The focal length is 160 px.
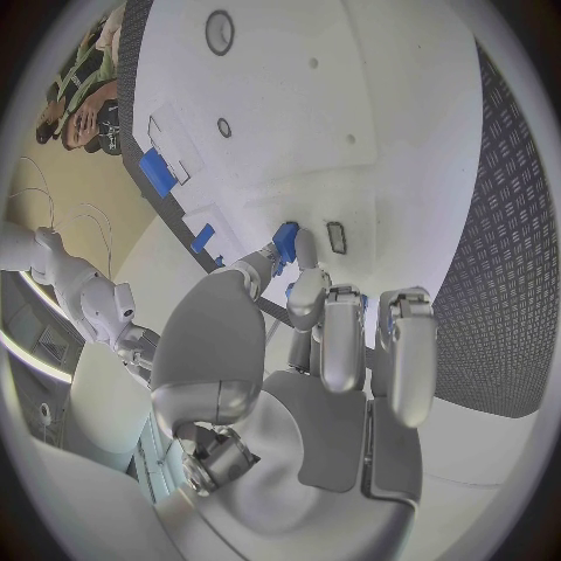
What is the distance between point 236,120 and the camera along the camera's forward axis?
0.254 feet

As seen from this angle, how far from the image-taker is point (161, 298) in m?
1.16

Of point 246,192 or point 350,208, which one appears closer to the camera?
point 350,208

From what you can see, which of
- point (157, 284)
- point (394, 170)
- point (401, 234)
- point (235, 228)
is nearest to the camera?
point (394, 170)

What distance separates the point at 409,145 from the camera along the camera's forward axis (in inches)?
1.80

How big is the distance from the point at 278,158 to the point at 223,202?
0.11m

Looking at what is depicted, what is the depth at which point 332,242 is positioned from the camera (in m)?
0.11

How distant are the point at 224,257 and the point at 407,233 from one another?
0.27m

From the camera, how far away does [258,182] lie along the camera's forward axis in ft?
0.36

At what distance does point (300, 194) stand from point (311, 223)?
0.02 m

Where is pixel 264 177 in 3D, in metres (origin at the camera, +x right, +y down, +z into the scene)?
(-0.013, -0.058, 0.101)

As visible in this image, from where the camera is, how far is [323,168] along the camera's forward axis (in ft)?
0.24

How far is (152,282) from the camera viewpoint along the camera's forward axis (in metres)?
1.09

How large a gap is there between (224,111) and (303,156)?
58 millimetres

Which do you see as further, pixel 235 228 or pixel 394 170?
pixel 235 228

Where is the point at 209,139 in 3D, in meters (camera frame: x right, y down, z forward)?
(-0.060, -0.093, 0.103)

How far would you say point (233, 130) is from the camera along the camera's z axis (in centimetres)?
8.4

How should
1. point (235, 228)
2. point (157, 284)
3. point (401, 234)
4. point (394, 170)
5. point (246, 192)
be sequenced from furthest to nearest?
point (157, 284) → point (235, 228) → point (246, 192) → point (401, 234) → point (394, 170)

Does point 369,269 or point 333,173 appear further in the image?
point 369,269

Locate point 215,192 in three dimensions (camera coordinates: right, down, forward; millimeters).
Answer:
(-77, -81, 162)

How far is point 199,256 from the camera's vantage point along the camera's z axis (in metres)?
0.52

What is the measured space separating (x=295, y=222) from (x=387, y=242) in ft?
0.22

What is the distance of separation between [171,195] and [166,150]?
19.1cm
